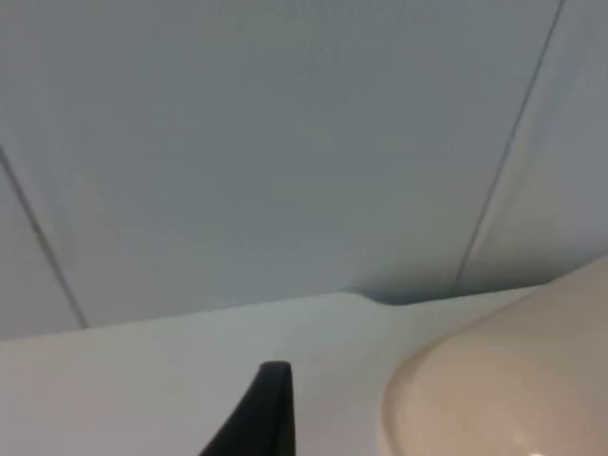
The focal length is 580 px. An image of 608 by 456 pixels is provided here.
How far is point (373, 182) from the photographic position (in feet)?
1.67

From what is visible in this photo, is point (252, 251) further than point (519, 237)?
No

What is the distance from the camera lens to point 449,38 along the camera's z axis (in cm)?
41.1

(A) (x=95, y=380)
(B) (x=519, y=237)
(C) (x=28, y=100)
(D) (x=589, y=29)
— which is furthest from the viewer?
(B) (x=519, y=237)

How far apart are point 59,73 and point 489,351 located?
1.015ft

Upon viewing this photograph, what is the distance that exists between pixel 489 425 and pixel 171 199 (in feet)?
0.96

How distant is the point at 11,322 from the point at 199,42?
338mm

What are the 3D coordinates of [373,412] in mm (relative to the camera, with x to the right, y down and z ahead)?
(60, 158, 528)

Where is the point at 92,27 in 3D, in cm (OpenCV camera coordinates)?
(-12.8, -12.6, 34.9)

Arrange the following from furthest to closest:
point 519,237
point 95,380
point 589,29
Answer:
point 519,237
point 95,380
point 589,29

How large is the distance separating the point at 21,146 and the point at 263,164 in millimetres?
173

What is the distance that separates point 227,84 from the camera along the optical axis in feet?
1.31

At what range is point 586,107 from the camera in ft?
1.62

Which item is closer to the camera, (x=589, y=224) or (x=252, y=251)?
(x=252, y=251)

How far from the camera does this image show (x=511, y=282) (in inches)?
26.95

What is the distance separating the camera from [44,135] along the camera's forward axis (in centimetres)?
40.0

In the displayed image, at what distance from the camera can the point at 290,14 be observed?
37.1 cm

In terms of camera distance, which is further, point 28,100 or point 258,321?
point 258,321

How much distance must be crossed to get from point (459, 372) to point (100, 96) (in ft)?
0.94

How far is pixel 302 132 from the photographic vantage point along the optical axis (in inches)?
17.65

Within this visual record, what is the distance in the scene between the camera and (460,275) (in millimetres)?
651

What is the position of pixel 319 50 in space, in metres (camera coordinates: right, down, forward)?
(0.008, -0.127, 0.396)

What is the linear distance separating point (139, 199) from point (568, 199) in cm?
41.3
